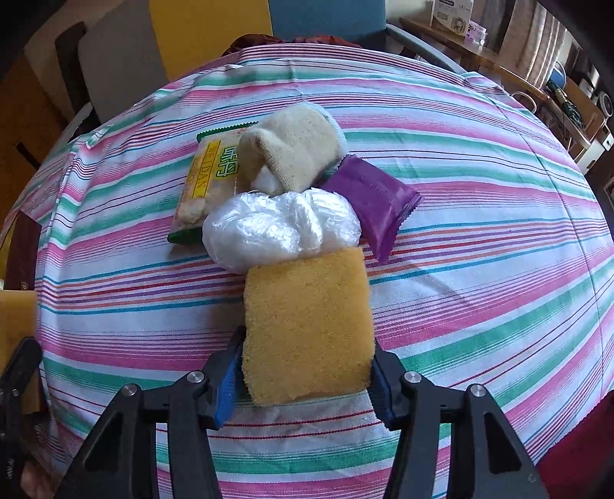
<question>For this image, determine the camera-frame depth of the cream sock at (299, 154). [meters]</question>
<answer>0.129 m.</answer>
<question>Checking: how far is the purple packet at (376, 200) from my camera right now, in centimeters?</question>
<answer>12.3 cm.</answer>
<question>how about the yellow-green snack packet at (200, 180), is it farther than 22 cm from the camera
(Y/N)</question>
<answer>N.</answer>
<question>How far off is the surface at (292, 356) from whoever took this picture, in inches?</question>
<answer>3.4 in.</answer>
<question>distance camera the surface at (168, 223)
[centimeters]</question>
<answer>15.4 cm.</answer>
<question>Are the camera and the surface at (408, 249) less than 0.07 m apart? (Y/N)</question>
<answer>N.</answer>
